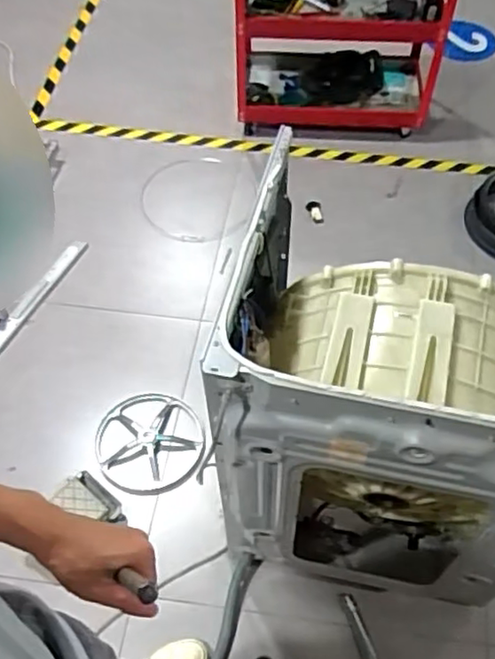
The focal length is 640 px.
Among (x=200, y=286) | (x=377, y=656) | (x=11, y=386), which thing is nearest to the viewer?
(x=377, y=656)

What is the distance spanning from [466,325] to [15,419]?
1.178m

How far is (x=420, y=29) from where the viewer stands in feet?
6.393

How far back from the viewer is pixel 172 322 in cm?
182.0

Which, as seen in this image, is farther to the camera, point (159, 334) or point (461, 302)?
point (159, 334)

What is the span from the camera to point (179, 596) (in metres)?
1.358

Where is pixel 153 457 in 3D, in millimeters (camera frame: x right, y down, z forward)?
(-233, 320, 1559)

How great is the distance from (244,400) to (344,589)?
727mm

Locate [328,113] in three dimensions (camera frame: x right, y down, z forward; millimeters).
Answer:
(277, -714, 2228)

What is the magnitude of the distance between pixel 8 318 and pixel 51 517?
4.613 ft

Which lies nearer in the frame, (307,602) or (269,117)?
(307,602)

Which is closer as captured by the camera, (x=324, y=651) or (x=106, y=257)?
(x=324, y=651)

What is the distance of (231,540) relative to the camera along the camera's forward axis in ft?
4.420

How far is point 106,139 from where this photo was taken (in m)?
2.230

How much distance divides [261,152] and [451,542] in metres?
1.421

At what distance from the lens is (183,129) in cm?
225.6

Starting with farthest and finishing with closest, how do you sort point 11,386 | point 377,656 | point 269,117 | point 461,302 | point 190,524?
point 269,117 > point 11,386 > point 190,524 > point 377,656 > point 461,302

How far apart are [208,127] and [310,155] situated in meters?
0.352

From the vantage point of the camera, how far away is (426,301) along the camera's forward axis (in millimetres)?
916

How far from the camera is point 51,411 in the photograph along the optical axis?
1.645m

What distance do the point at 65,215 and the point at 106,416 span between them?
30.34 inches

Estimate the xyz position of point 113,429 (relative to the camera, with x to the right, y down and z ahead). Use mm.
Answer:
(-338, 260, 1613)

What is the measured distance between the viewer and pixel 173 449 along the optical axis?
1564 millimetres
